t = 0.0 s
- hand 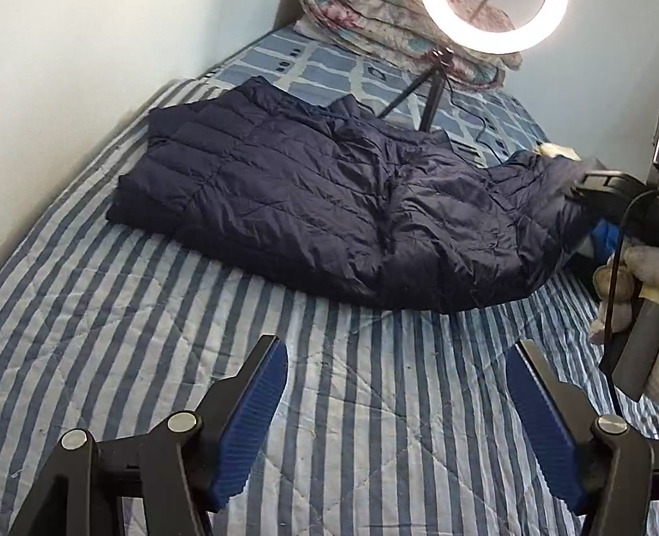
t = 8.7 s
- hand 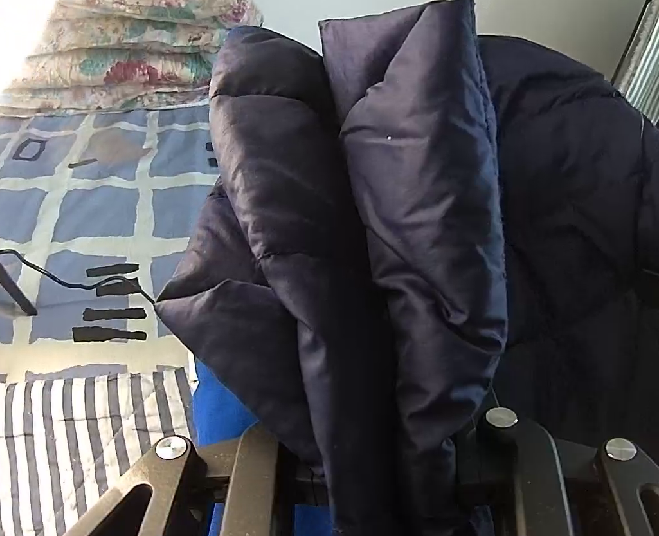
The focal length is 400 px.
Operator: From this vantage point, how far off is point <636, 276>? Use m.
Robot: 0.165 m.
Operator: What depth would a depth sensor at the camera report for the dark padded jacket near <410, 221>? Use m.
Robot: 0.079 m.
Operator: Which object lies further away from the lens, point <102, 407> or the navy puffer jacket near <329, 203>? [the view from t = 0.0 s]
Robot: The navy puffer jacket near <329, 203>.
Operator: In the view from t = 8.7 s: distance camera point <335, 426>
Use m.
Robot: 0.073 m.
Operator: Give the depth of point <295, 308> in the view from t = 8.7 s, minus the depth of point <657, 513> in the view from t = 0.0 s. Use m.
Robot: -0.176 m.
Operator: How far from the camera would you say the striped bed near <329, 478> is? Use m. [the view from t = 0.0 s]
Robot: 0.252 m.
